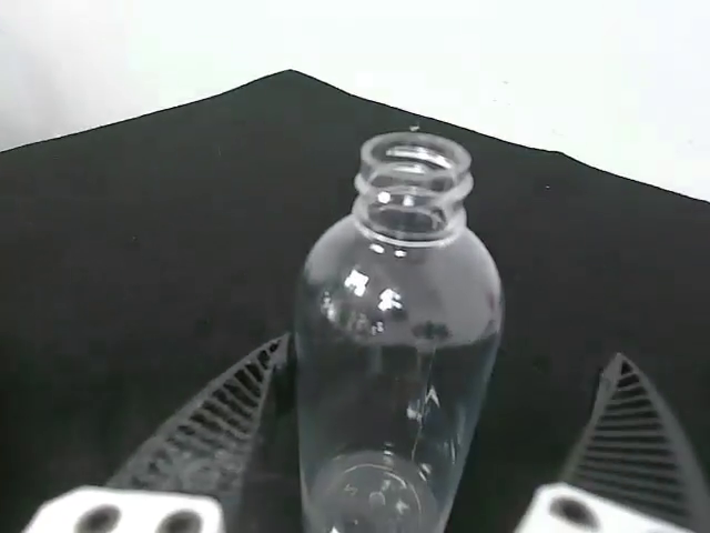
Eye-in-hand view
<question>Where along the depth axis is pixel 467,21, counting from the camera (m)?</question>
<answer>It's 0.403 m away.</answer>
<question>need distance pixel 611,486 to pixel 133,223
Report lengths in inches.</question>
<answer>11.4 in</answer>
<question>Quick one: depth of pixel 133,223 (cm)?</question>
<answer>That's 30.6 cm.</answer>
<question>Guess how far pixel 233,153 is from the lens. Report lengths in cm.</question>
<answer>The depth is 37.1 cm.</answer>
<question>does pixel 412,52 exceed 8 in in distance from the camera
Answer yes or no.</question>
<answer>yes</answer>
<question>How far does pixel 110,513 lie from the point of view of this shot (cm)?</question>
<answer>7.4 cm or so.</answer>
